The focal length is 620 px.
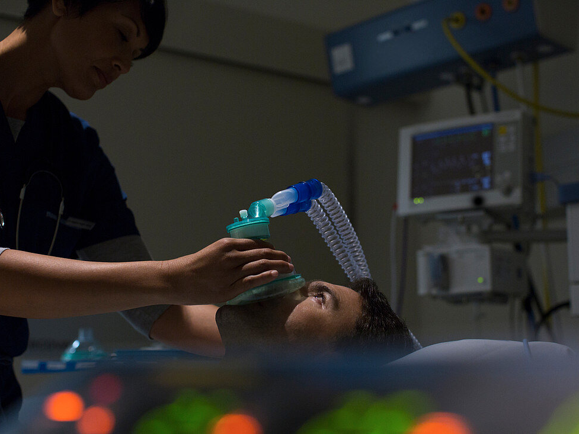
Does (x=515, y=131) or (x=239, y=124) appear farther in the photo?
(x=239, y=124)

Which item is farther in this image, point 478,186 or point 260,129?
point 260,129

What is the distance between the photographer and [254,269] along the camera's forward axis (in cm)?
86

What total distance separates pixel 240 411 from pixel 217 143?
2.37 m

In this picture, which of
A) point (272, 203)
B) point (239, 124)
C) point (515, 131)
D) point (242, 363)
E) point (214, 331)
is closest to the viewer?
point (242, 363)

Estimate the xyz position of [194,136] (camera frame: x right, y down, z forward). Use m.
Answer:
(-0.41, -0.35, 2.70)

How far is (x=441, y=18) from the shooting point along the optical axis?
8.28 ft

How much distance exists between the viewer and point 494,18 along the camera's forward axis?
2362mm

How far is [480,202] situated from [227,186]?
1036 mm

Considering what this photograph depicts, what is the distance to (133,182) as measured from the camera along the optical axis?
102 inches

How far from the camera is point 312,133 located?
9.91 feet

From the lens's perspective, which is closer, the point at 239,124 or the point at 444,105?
the point at 239,124

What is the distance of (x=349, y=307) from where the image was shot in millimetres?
1100

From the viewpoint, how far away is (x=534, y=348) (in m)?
0.87

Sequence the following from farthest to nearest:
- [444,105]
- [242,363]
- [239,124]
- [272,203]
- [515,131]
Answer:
[444,105]
[239,124]
[515,131]
[272,203]
[242,363]

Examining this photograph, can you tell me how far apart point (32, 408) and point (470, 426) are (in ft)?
1.03

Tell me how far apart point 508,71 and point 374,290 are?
2.18 metres

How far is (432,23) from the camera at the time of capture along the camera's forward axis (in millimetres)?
2546

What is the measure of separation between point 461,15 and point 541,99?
0.68 m

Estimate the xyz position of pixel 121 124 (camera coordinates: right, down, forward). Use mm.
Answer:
(-699, -384, 2602)

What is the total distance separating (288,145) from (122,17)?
64.5 inches

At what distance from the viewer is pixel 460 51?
7.96 ft

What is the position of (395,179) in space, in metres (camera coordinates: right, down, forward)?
(0.55, -0.19, 3.19)
